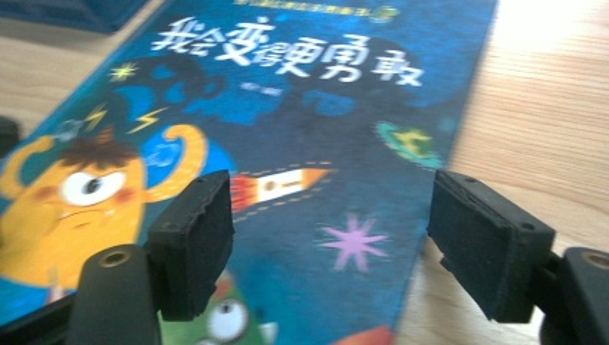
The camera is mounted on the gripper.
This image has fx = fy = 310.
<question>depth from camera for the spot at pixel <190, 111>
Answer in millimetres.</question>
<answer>About 161 mm.</answer>
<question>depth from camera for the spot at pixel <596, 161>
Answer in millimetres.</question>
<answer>About 120 mm.</answer>
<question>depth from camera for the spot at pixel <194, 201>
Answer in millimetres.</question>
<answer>About 76 mm.</answer>
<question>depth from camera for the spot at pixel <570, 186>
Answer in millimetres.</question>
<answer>About 117 mm.</answer>
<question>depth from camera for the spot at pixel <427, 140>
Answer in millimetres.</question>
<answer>About 127 mm.</answer>
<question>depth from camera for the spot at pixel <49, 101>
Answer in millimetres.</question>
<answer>About 207 mm.</answer>
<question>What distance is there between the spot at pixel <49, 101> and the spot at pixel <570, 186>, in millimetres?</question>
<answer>About 291 mm.</answer>
